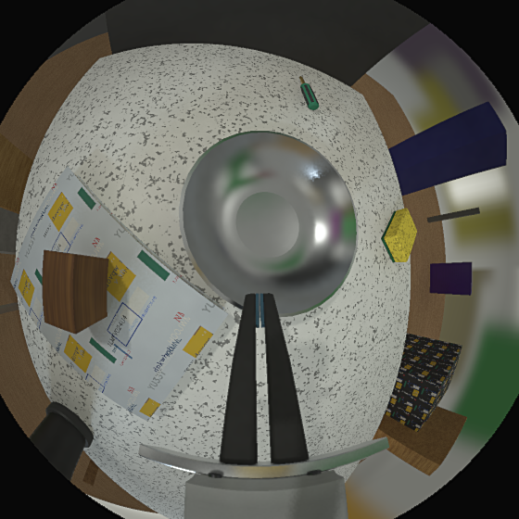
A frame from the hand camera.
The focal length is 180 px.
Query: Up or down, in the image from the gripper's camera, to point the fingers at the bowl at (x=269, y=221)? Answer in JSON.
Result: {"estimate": "up"}
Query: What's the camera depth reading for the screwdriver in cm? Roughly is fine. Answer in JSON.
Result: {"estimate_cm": 21}
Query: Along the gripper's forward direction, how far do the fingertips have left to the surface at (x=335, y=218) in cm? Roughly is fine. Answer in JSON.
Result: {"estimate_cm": 9}
